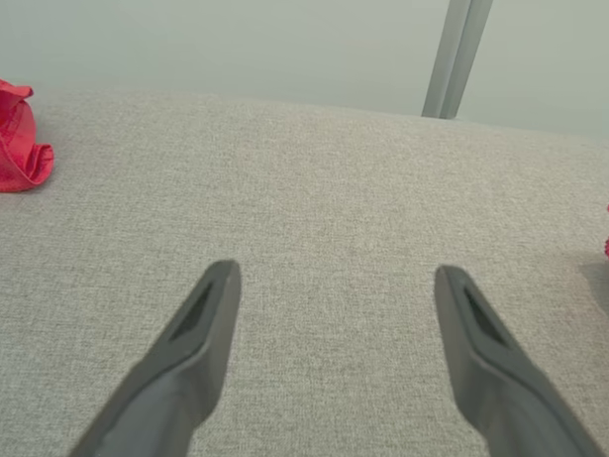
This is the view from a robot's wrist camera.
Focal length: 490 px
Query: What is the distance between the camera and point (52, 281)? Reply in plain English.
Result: In camera coordinates, point (52, 281) has a depth of 9.1 in.
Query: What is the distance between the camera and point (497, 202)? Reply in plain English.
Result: In camera coordinates, point (497, 202) has a depth of 12.9 in.
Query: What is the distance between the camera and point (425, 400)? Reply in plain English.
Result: In camera coordinates, point (425, 400) has a depth of 8.0 in.
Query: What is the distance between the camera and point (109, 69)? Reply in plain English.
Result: In camera coordinates, point (109, 69) has a depth of 28.4 in.
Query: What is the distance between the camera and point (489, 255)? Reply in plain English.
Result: In camera coordinates, point (489, 255) has a depth of 11.0 in.
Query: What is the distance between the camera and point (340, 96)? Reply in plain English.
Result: In camera coordinates, point (340, 96) has a depth of 29.6 in.
